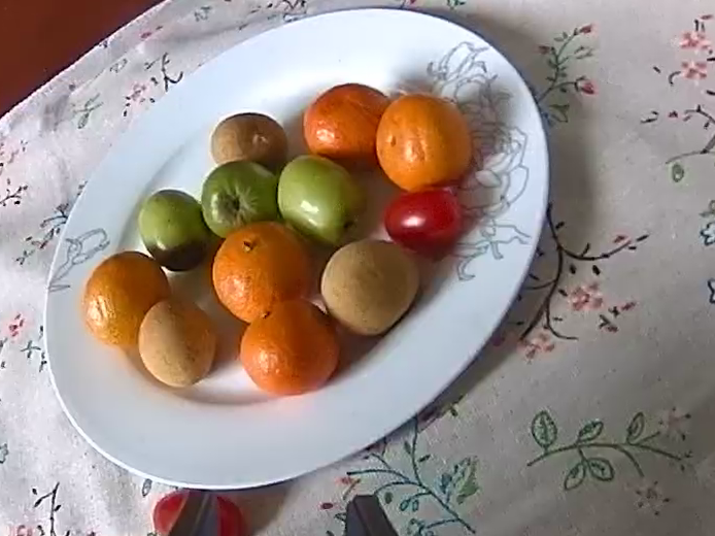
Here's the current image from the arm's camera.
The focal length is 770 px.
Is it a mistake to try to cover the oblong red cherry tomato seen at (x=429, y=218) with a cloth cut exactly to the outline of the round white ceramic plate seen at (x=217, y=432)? no
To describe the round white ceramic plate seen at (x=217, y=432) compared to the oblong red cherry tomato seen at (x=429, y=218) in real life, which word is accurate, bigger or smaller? bigger
